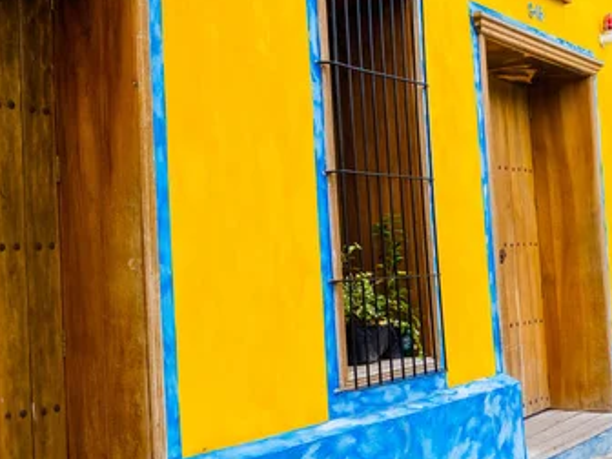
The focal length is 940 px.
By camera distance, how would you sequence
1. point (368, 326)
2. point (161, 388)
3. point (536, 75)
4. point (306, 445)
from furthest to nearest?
1. point (536, 75)
2. point (368, 326)
3. point (306, 445)
4. point (161, 388)

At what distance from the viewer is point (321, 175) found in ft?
13.4

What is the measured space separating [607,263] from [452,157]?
7.86ft

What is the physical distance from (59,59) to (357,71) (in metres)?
1.73

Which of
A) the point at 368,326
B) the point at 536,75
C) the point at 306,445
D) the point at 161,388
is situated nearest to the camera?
the point at 161,388

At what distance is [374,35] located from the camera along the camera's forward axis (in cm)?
496

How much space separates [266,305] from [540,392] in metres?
3.88

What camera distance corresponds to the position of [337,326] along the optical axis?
13.4ft

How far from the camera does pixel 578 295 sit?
7.03 meters

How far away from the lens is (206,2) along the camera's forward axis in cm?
348

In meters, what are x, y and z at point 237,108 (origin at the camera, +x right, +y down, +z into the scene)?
(-0.26, -0.47, 3.61)

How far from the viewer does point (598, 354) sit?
22.7 feet

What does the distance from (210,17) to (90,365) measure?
1.35 meters

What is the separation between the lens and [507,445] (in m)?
5.22

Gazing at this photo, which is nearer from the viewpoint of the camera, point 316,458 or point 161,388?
point 161,388

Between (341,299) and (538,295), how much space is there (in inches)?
132

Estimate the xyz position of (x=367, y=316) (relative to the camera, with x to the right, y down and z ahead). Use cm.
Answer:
(28, 41, 450)

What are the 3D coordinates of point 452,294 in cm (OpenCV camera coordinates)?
(76, 34, 500)

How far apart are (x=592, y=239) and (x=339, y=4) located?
9.86 feet

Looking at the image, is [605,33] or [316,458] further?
[605,33]

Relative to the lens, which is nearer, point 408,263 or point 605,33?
point 408,263

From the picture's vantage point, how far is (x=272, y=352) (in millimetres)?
3677

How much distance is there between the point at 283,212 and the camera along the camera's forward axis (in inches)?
150
